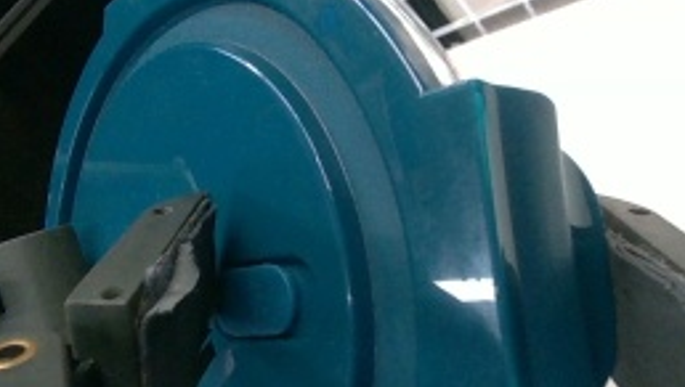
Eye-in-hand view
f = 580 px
What distance separates the spot at (x=184, y=107) from the camera?
Answer: roughly 12.2 centimeters
i need the depth for the spot at (x=80, y=316)
Answer: roughly 6.8 centimeters
Okay, the spot at (x=78, y=72) versus the spot at (x=357, y=120): which one's closer to the camera?
Answer: the spot at (x=357, y=120)
depth check: the spot at (x=304, y=335) beyond the spot at (x=43, y=147)? Write 1 for yes and 0 for no.
Answer: 0
The spot at (x=410, y=157) is how far from the camera?
Answer: roughly 7.3 centimeters
